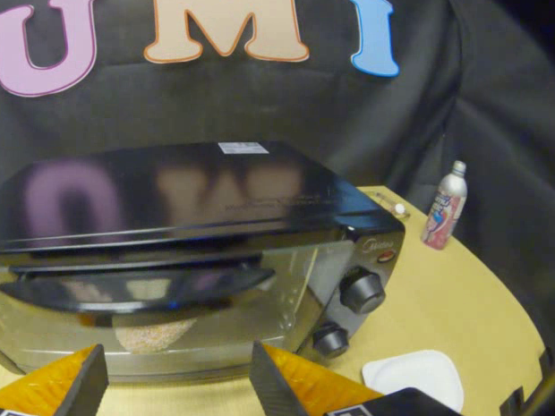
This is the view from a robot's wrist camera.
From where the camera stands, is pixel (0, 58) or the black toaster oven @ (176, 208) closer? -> I'd say the black toaster oven @ (176, 208).
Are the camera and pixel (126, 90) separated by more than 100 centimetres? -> No
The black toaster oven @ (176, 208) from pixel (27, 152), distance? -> 59.2 centimetres or so.
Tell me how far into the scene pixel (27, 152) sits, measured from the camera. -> Somewhere near 46.7 centimetres.
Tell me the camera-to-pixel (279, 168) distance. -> Roughly 24.7 centimetres from the viewpoint.
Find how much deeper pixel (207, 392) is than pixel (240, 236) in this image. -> Estimated 7.1 centimetres.
